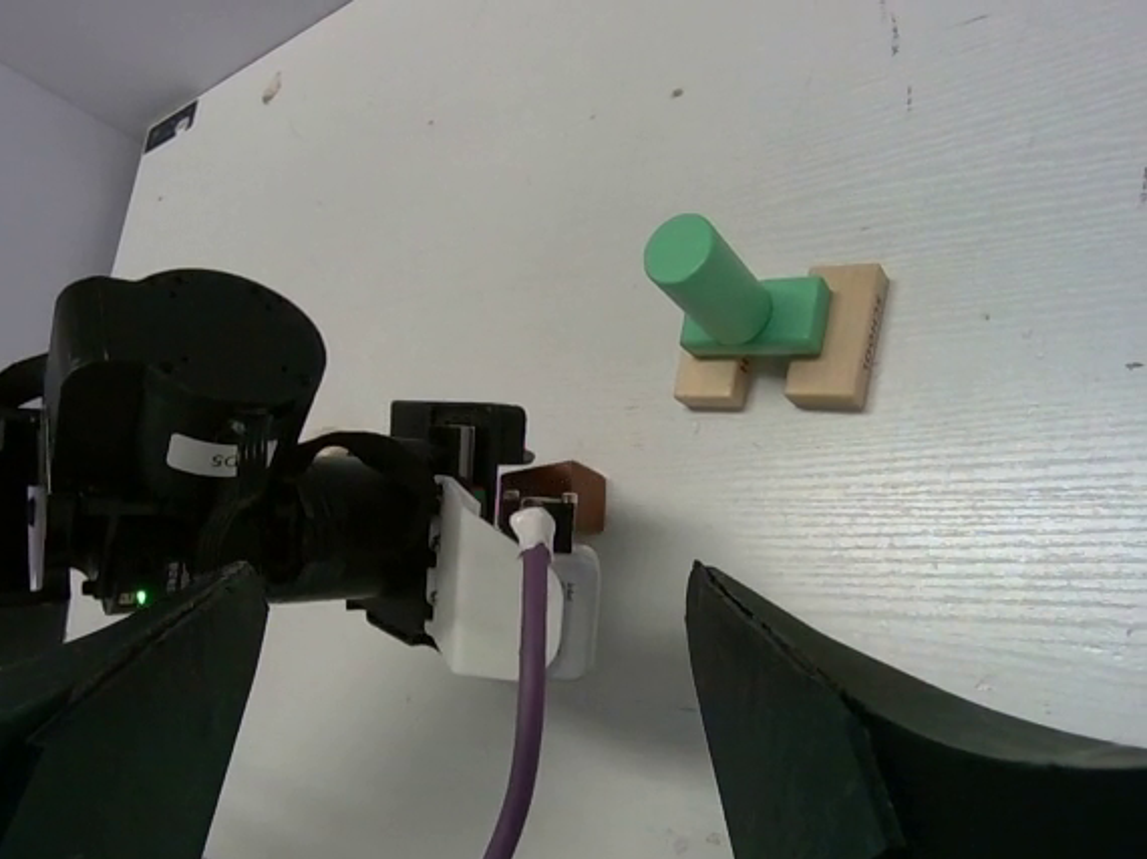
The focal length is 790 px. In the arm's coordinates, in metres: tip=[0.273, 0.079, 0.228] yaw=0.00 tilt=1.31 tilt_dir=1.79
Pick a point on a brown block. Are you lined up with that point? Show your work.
Brown block: at (832, 381)
Where the gripper would land if it went straight down: (832, 688)
Error right in the picture ≈ 0.021 m
Error up in the picture ≈ 0.120 m
Picture right, in the arm's axes = (cos(yaw), sin(yaw)) = (cos(0.00), sin(0.00)) = (1.000, 0.000)
Picture up, in the arm's axes = (-sin(yaw), cos(yaw)) = (0.000, 1.000)
Move = error right × picture right + error up × picture up = 0.021 × (1.000, 0.000) + 0.120 × (0.000, 1.000) = (0.021, 0.120) m
Goal = tip + move = (0.273, 0.079) + (0.021, 0.120) = (0.294, 0.199) m
Length of the move = √(0.021² + 0.120²) = 0.122 m
Lined up (within 0.02 m)? 0.122 ≥ 0.02, so no
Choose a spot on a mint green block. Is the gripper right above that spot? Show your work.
Mint green block: at (799, 300)
Where the gripper would land if it went straight down: (832, 688)
Error right in the picture ≈ 0.017 m (measured parallel to the ground, though from here the point appears left of the landing spot)
Error up in the picture ≈ 0.152 m
Picture right, in the arm's axes = (cos(yaw), sin(yaw)) = (cos(0.00), sin(0.00)) = (1.000, 0.000)
Picture up, in the arm's axes = (-sin(yaw), cos(yaw)) = (0.000, 1.000)
Move = error right × picture right + error up × picture up = 0.017 × (1.000, 0.000) + 0.152 × (0.000, 1.000) = (0.017, 0.152) m
Goal = tip + move = (0.273, 0.079) + (0.017, 0.152) = (0.290, 0.231) m
Length of the move = √(0.017² + 0.152²) = 0.153 m
Lined up (within 0.02 m)? 0.153 ≥ 0.02, so no
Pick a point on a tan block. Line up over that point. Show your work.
Tan block: at (711, 383)
Where the gripper would land if it went straight down: (832, 688)
Error right in the picture ≈ -0.031 m
Error up in the picture ≈ 0.136 m
Picture right, in the arm's axes = (cos(yaw), sin(yaw)) = (cos(0.00), sin(0.00)) = (1.000, 0.000)
Picture up, in the arm's axes = (-sin(yaw), cos(yaw)) = (0.000, 1.000)
Move = error right × picture right + error up × picture up = -0.031 × (1.000, 0.000) + 0.136 × (0.000, 1.000) = (-0.031, 0.136) m
Goal = tip + move = (0.273, 0.079) + (-0.031, 0.136) = (0.242, 0.215) m
Length of the move = √((-0.031)² + 0.136²) = 0.139 m
Lined up already (within 0.02 m)? 0.139 ≥ 0.02, so no
